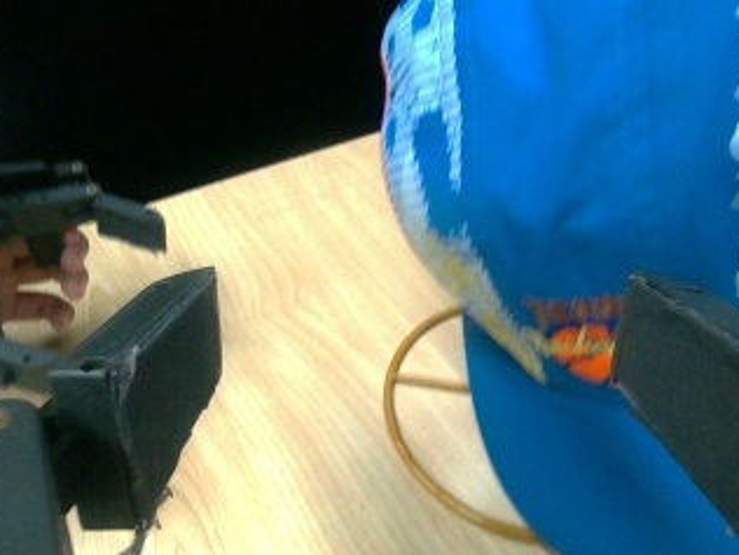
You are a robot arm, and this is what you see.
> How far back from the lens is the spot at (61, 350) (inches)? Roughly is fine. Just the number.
13
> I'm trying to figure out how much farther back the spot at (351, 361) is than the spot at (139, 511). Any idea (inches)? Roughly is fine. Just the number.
10
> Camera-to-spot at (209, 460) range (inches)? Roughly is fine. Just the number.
11
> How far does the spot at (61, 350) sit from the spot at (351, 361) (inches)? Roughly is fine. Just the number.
8
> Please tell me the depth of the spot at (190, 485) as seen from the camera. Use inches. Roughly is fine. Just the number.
10
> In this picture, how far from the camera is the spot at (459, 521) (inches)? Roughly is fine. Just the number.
10
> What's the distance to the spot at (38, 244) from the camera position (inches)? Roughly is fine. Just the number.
11
